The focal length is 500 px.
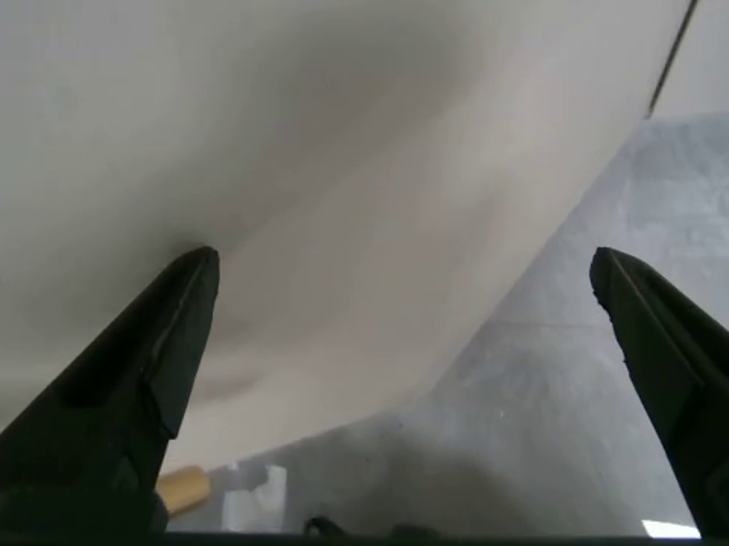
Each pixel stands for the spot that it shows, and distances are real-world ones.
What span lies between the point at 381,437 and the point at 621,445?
297 mm

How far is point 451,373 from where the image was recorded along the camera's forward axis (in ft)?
2.155

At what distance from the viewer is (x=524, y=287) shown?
639 mm

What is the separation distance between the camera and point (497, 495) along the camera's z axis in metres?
0.613

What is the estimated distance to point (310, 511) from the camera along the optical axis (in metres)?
0.703

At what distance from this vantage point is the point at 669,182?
1.904 ft

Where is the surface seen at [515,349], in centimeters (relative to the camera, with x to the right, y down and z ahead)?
(19.2, 9.8, 62.8)

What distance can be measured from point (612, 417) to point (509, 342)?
0.478 feet

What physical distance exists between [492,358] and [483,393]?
0.152 ft

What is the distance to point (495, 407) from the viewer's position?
0.627 meters

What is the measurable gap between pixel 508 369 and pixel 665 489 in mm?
214

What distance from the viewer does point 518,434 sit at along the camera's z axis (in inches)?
24.09

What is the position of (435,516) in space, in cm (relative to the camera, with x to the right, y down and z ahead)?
(9.1, 31.5, 63.6)

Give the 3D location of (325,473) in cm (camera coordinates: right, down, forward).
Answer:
(-5.5, 28.5, 70.1)

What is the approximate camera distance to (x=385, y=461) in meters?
0.671

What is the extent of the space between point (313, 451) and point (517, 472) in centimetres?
28.5

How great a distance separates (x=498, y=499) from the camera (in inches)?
24.09

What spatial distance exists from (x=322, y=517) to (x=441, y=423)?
0.726 feet
